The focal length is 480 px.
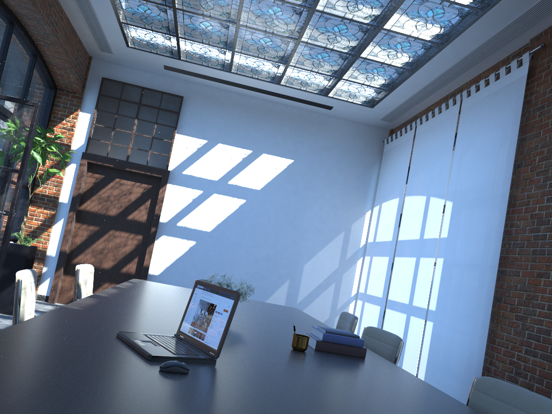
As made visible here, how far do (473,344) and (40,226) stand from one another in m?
6.41

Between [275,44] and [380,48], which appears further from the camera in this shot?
[275,44]

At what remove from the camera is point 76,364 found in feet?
4.78

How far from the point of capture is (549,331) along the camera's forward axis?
384 cm

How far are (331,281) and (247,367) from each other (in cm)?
648

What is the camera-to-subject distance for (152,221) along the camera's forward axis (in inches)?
310

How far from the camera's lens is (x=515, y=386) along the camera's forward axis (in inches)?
76.9

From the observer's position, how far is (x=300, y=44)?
6.01m

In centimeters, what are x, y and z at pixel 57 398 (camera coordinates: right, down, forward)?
(-52, 41, 114)

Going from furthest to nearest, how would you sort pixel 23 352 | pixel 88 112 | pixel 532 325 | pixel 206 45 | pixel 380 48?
pixel 88 112, pixel 206 45, pixel 380 48, pixel 532 325, pixel 23 352

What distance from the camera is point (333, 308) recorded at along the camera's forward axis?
8.22 m

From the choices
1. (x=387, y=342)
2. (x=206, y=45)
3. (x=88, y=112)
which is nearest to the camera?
(x=387, y=342)

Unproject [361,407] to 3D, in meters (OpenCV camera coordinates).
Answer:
(0.28, 0.60, 1.59)

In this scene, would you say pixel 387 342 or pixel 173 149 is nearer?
pixel 387 342

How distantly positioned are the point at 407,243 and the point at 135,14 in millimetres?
4692

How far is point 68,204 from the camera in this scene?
7640 mm

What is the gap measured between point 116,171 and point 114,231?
983 millimetres

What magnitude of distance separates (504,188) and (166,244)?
5.17m

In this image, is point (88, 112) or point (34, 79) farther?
point (88, 112)

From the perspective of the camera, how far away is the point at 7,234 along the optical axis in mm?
5003

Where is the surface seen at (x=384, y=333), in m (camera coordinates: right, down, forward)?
(0.75, 0.75, 3.32)

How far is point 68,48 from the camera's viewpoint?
6735mm

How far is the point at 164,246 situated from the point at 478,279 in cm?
491
